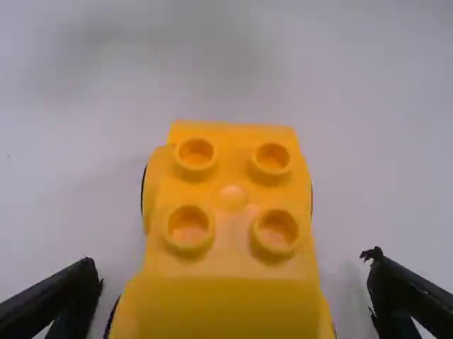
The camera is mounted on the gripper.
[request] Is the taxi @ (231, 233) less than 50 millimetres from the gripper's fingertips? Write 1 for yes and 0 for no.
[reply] 1
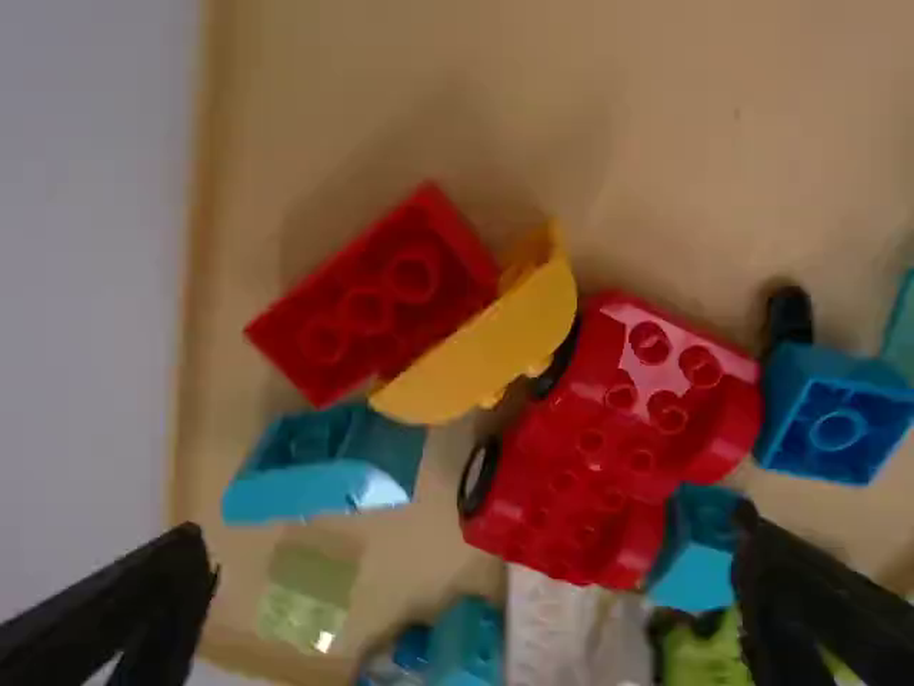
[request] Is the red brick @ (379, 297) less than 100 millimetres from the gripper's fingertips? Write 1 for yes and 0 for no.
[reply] 1
